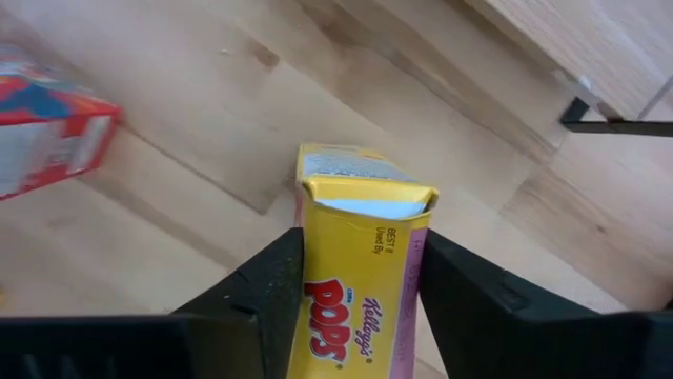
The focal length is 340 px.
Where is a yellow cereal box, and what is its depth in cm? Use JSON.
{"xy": [363, 203], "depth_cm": 8.9}
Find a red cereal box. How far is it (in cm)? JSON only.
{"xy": [57, 120], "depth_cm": 14.9}
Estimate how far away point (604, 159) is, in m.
0.22
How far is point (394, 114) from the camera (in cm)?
21.1
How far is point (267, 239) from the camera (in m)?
0.22
